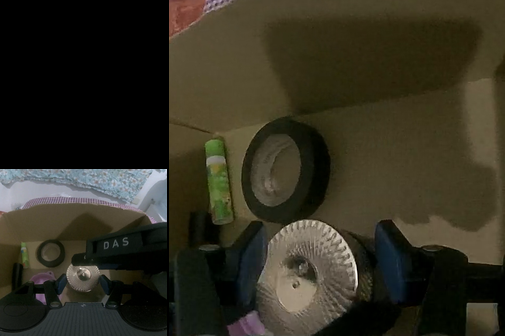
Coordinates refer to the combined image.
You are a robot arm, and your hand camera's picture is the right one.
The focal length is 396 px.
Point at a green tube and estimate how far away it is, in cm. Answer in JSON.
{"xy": [217, 180], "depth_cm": 28.0}
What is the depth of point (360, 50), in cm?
15.5
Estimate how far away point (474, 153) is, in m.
0.17
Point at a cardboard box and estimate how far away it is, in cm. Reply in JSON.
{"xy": [377, 29], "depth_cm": 13.7}
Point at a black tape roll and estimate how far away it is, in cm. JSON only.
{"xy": [286, 174], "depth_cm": 24.2}
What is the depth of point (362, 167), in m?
0.21
